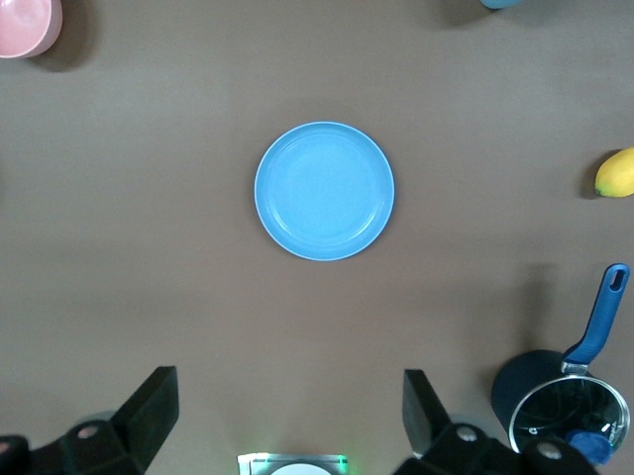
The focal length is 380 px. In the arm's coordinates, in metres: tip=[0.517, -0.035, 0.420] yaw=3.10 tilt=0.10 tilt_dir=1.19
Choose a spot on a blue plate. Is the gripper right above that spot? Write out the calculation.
Blue plate: at (324, 180)
Spot straight below the gripper: (318, 221)
Offset right in the image ≈ 0.010 m
Offset up in the image ≈ 0.059 m
Image right, in the arm's axes = (cos(yaw), sin(yaw)) = (cos(3.10), sin(3.10)) = (-0.999, 0.042)
Image up, in the arm's axes = (-sin(yaw), cos(yaw)) = (-0.042, -0.999)
Move = offset right × image right + offset up × image up = 0.010 × (-0.999, 0.042) + 0.059 × (-0.042, -0.999) = (-0.012, -0.059) m
New position = tip + move = (0.517, -0.035) + (-0.012, -0.059) = (0.505, -0.094) m
Distance to move = √((-0.012)² + (-0.059)²) = 0.060 m
Lined up (within 0.02 m)? 0.060 ≥ 0.02, so no
